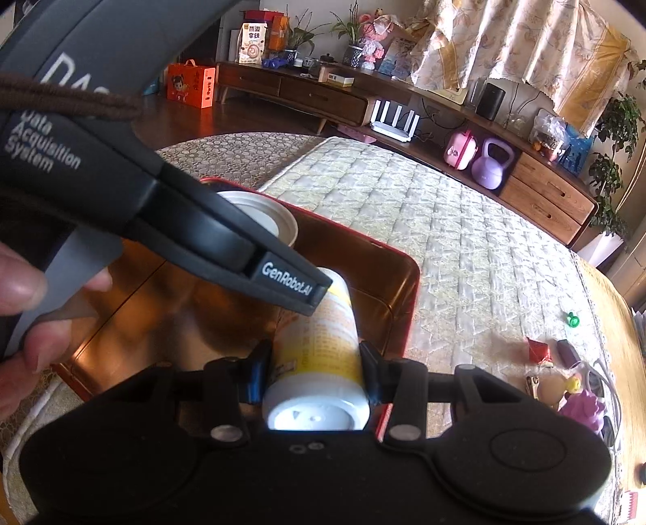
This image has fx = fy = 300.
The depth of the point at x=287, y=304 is 10 cm.
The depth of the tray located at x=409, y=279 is 20 cm.
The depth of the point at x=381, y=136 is 156 cm.
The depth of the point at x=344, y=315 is 13 cm.
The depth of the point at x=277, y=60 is 165 cm.
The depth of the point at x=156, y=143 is 140 cm.
